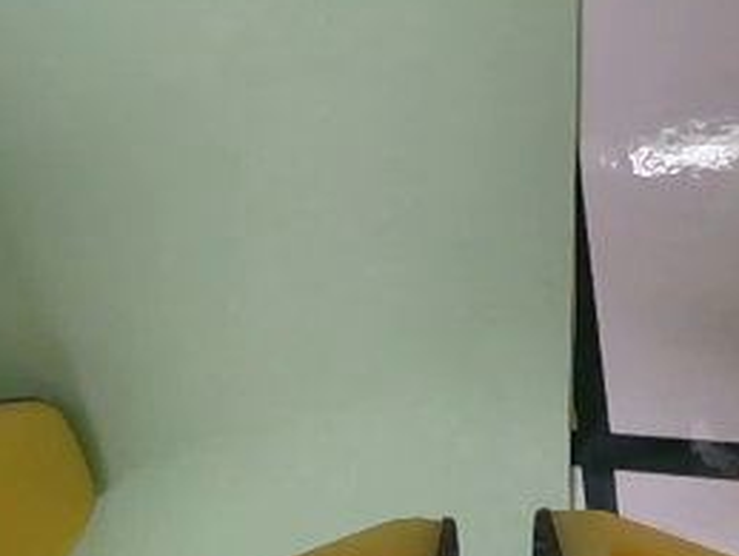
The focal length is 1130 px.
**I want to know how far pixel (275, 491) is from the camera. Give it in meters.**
0.141 m.

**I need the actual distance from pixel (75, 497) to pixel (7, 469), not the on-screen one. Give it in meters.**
0.011 m.

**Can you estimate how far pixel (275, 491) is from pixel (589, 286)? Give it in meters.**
0.048 m.

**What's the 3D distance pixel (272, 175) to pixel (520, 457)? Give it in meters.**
0.043 m.

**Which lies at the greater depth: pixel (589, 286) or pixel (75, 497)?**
Pixel (75, 497).

